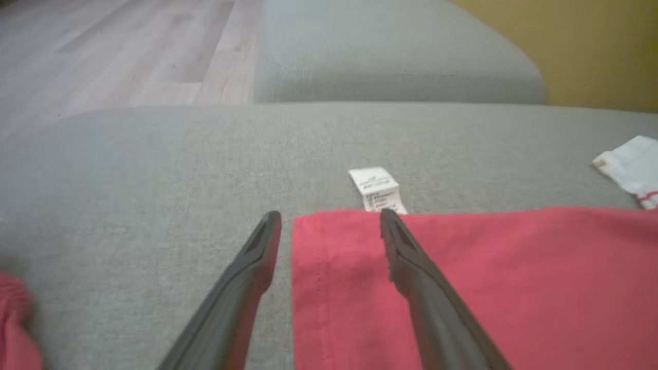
Please tell me the depth of the spot at column 525, row 272 as seen from the camera.
Answer: 13.8 cm
Which of the spot at column 311, row 326 or the spot at column 478, row 46 is the shorter distance from the camera?
Answer: The spot at column 311, row 326
What's the distance to the spot at column 407, row 271 from the camera position?
Answer: 7.8 cm
